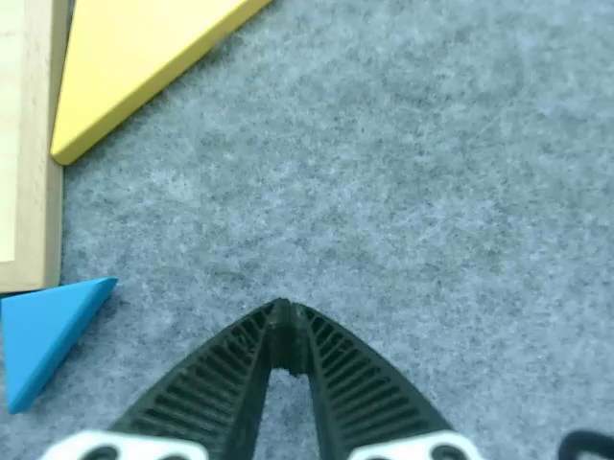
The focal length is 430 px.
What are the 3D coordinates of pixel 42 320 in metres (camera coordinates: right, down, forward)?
(-0.080, 0.026, 0.126)

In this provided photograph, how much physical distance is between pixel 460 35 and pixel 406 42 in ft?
0.059

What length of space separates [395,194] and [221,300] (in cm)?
6.5

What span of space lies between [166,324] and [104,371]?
0.076 feet

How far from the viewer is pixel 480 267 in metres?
0.136

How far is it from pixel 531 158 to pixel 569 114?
1.9 centimetres

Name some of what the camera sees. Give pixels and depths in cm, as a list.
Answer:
- yellow triangle (135, 58): 13.9 cm
- blue triangle (43, 331): 12.5 cm

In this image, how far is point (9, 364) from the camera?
0.407 ft

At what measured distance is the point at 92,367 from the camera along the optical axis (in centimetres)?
13.3

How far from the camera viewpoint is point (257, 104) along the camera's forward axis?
144 mm

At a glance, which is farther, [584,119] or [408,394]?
[584,119]

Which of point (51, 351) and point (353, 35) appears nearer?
point (51, 351)

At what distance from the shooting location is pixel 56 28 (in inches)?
5.56

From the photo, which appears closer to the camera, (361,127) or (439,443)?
(439,443)

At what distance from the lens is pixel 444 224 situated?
5.44 inches

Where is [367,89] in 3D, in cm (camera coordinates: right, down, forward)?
(1.6, -4.7, 14.3)

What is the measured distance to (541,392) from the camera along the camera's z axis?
13.0 centimetres

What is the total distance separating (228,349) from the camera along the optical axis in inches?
3.97
